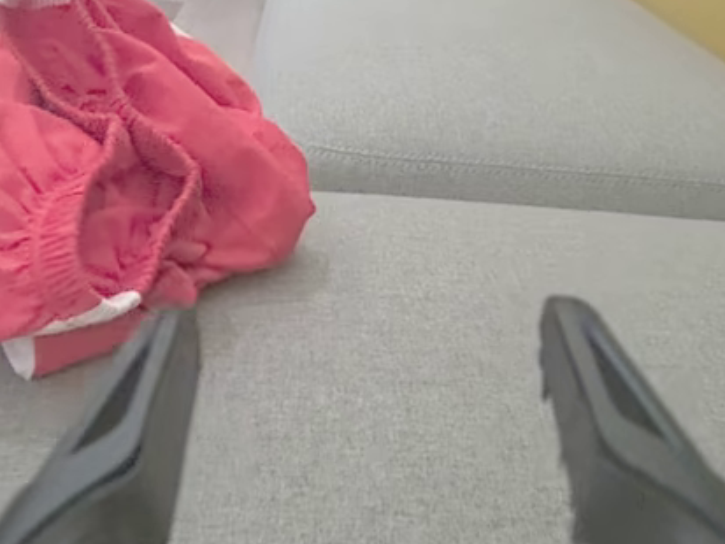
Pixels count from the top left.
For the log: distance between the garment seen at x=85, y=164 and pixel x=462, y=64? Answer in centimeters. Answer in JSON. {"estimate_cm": 51.3}
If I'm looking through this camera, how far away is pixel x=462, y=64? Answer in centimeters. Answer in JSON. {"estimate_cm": 78.0}
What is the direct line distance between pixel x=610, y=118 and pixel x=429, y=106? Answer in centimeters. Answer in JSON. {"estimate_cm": 15.5}
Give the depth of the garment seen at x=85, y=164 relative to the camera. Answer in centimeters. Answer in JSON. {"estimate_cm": 33.1}
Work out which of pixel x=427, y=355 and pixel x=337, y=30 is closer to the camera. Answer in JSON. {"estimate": "pixel x=427, y=355"}
